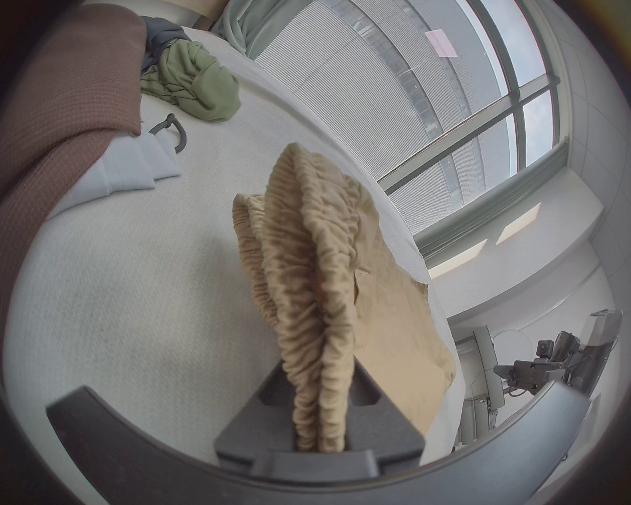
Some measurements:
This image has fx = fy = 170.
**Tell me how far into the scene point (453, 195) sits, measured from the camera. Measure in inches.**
51.7

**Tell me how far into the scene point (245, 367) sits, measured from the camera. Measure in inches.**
2.6

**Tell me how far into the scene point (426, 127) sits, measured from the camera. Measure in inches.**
38.1

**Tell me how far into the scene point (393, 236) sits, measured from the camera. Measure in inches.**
20.1

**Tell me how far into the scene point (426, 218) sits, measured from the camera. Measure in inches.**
60.4

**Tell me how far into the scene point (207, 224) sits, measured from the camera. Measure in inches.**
3.4

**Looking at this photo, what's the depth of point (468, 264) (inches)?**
59.4

